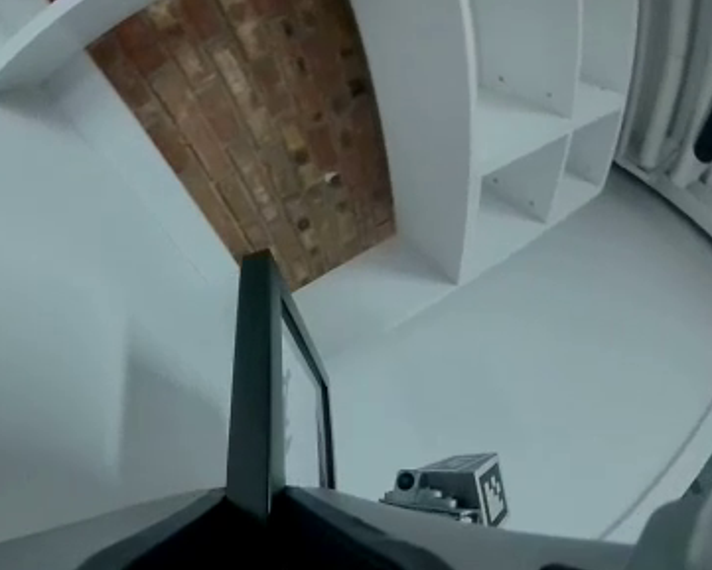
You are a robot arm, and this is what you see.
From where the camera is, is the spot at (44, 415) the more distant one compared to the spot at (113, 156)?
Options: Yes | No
No
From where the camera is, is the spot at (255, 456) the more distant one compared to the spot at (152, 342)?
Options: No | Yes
No
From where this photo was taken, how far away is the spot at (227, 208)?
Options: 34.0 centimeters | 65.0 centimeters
65.0 centimeters
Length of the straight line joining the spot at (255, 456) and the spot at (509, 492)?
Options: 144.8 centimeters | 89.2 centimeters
89.2 centimeters
